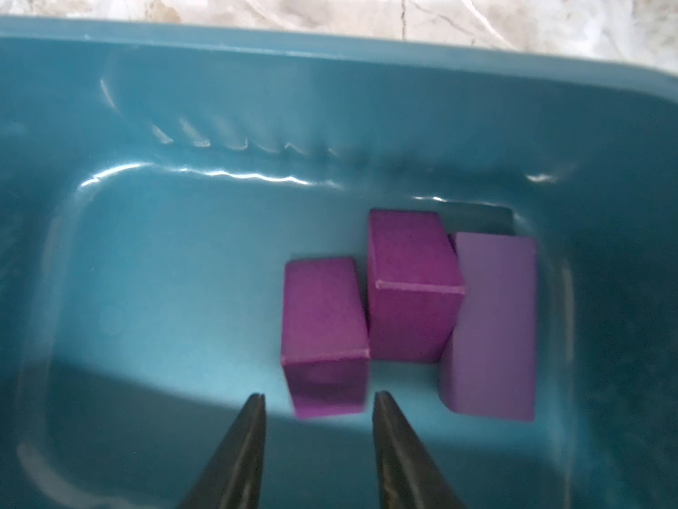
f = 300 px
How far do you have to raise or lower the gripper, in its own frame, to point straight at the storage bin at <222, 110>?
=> up by 3.1 inches
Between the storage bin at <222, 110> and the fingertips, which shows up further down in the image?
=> the fingertips
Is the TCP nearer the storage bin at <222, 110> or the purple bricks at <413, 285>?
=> the purple bricks
